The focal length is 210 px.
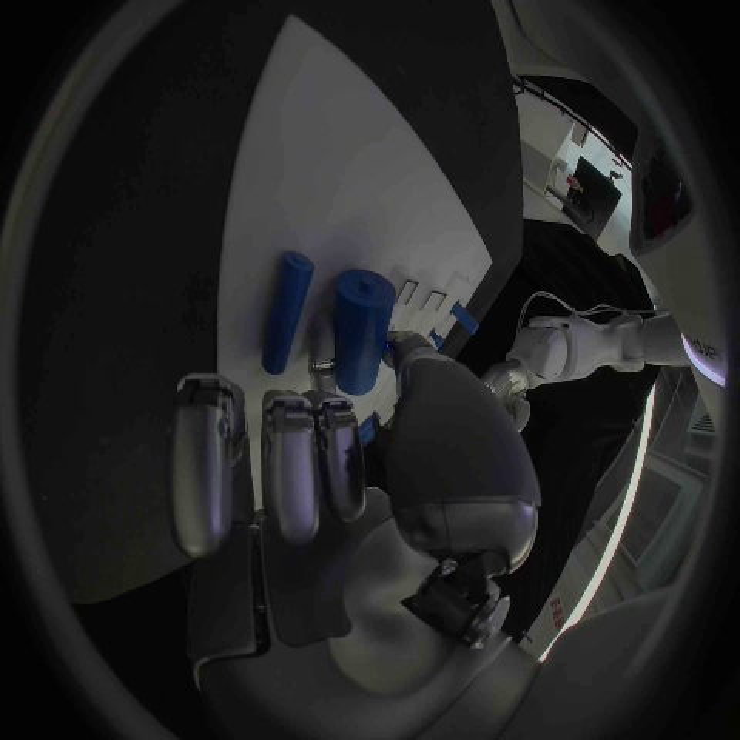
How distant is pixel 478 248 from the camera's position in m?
0.23

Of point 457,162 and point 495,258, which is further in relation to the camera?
point 495,258

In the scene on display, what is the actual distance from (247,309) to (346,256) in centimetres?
5.3

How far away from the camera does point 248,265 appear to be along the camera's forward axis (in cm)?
7.0

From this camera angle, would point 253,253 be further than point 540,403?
No

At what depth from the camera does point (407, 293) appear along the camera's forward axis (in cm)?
15.2

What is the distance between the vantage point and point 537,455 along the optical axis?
71.6 cm

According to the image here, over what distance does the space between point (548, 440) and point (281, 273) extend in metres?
1.12

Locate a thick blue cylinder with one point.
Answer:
(363, 329)

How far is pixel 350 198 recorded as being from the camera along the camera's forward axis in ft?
0.27

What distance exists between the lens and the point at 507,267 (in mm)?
441

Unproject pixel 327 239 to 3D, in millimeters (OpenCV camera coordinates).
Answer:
(-17, -48, 88)

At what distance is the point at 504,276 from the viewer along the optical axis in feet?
1.57

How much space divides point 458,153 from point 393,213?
67 millimetres

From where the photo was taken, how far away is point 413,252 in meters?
0.14

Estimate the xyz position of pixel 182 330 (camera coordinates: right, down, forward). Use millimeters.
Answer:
(-76, -13, 68)

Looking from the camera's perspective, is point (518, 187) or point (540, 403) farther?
point (540, 403)

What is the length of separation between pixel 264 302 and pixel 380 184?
71mm
